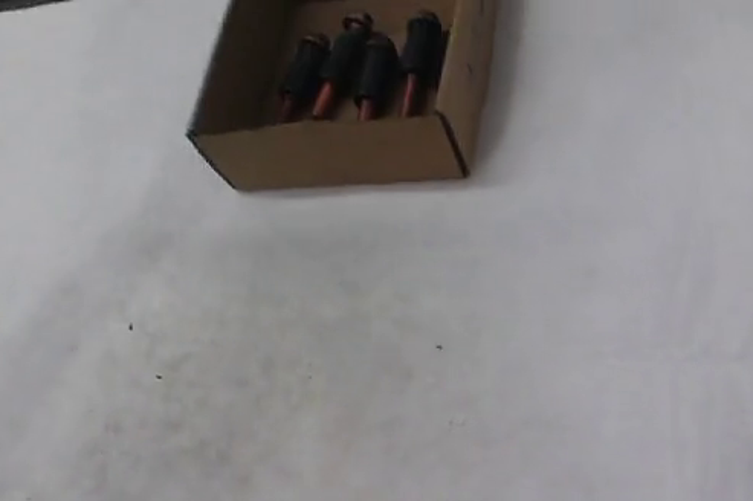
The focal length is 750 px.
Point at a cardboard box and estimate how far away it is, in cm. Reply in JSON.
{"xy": [260, 153], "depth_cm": 39.7}
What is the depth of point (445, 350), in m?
0.354
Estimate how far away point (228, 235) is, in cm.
42.5
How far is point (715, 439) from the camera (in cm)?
30.2
